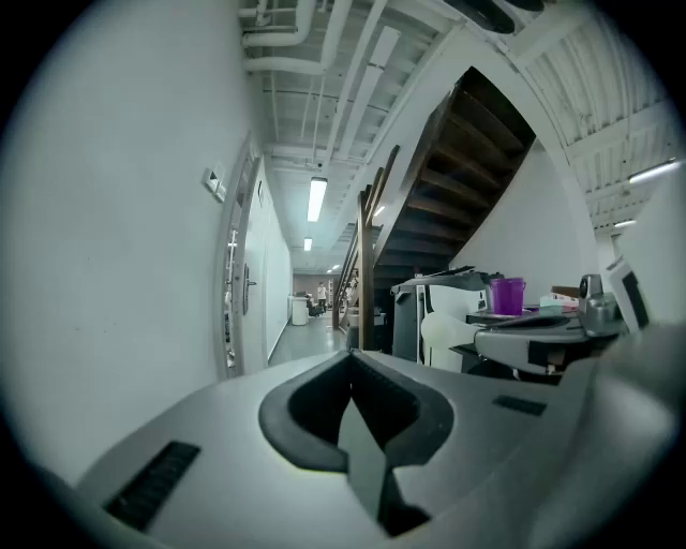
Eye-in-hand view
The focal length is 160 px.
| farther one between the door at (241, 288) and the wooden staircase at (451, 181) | The wooden staircase. |
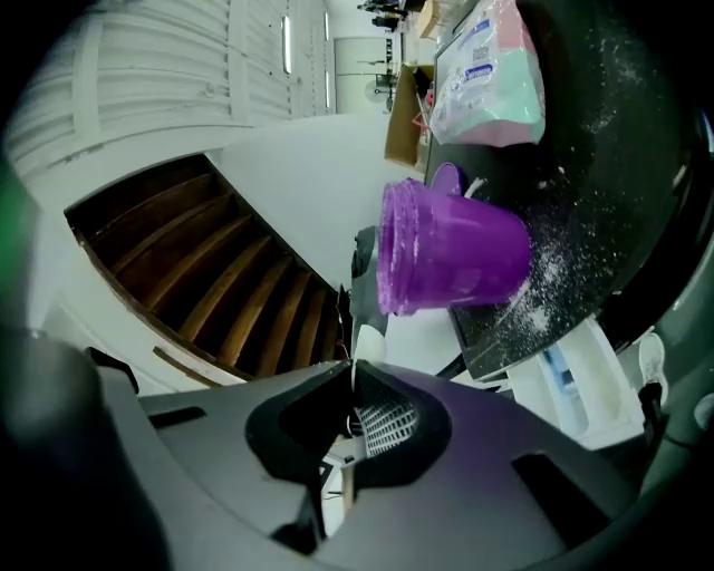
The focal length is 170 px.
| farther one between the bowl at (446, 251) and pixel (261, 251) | Pixel (261, 251). |
